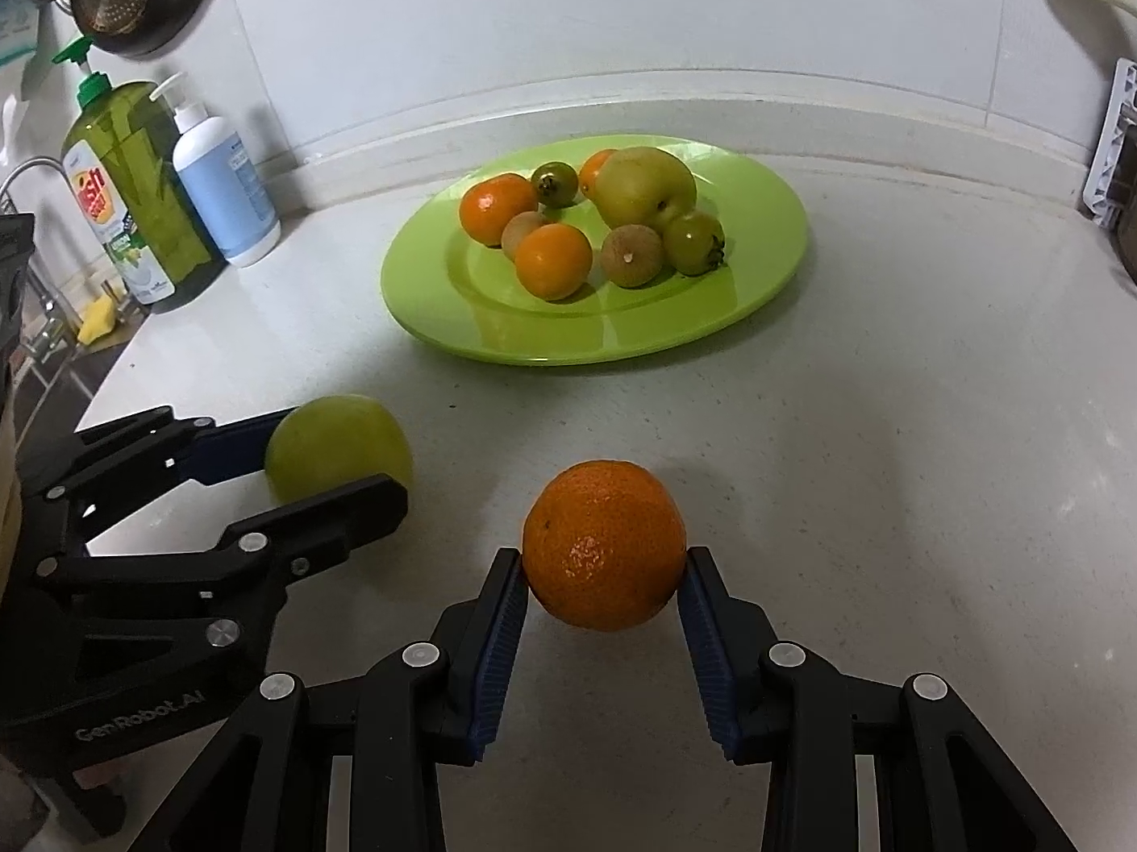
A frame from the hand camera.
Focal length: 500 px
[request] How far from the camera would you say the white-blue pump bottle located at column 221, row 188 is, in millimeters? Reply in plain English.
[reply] The distance between the lens and the white-blue pump bottle located at column 221, row 188 is 271 millimeters.
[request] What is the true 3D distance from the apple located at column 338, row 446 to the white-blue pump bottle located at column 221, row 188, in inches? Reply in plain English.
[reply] The real-world distance between the apple located at column 338, row 446 and the white-blue pump bottle located at column 221, row 188 is approximately 12.9 inches.
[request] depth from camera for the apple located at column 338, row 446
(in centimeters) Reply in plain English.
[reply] The camera is separated from the apple located at column 338, row 446 by 12.9 centimeters.
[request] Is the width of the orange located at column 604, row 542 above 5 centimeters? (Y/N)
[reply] N
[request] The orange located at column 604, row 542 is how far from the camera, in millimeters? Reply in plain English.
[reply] The orange located at column 604, row 542 lies at roughly 102 millimeters from the camera.
